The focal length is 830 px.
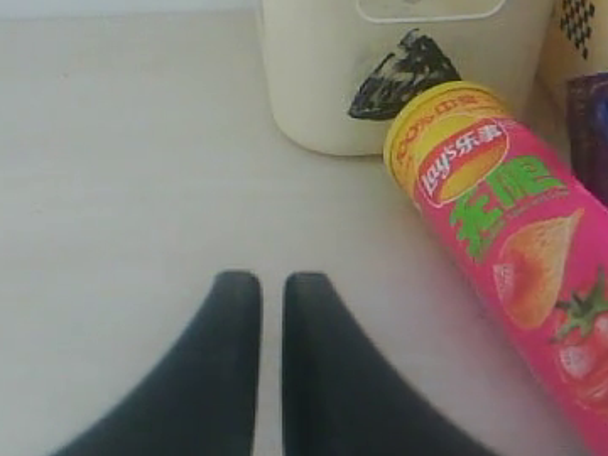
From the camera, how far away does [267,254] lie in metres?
0.425

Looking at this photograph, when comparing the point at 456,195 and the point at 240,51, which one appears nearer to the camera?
the point at 456,195

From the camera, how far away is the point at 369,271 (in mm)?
416

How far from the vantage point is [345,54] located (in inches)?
17.39

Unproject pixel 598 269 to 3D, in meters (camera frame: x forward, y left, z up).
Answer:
(0.314, -0.108, -0.015)

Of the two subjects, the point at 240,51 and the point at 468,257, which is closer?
the point at 468,257

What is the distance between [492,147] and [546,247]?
6.5 centimetres

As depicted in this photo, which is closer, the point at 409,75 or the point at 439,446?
the point at 439,446

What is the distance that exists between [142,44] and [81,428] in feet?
1.142

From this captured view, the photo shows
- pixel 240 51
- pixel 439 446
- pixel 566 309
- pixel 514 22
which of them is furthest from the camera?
pixel 240 51

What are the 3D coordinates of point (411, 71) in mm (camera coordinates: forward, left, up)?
(451, -59, 86)

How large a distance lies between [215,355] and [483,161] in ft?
0.978

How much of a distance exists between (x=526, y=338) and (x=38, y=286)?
0.748 feet

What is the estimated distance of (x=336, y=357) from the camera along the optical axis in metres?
0.090

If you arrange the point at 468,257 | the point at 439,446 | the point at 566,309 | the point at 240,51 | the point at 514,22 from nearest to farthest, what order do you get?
the point at 439,446 → the point at 566,309 → the point at 468,257 → the point at 514,22 → the point at 240,51

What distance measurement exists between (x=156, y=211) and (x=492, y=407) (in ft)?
0.663

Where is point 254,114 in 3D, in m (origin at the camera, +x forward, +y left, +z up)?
(0.534, 0.032, 0.074)

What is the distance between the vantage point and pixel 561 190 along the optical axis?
0.349m

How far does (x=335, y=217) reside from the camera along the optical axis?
0.450 meters

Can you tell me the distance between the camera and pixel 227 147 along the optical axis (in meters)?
0.501

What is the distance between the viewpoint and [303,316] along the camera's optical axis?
0.101 m

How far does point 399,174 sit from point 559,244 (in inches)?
4.11

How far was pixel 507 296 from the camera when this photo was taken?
0.330 m
